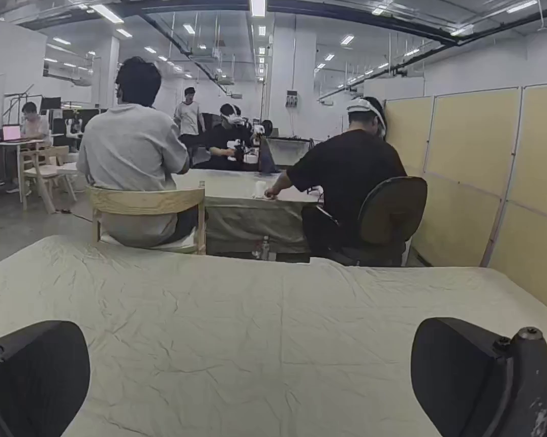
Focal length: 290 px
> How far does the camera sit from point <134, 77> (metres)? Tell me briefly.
About 1.020 meters from the camera.
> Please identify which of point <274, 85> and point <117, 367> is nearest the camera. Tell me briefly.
Point <117, 367>, it seems.
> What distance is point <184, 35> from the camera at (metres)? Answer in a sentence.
It's 6.832 meters away.
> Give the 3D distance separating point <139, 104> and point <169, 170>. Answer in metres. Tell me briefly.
Approximately 0.323 meters.
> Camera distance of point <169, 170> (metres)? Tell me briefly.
About 1.116 meters from the camera.
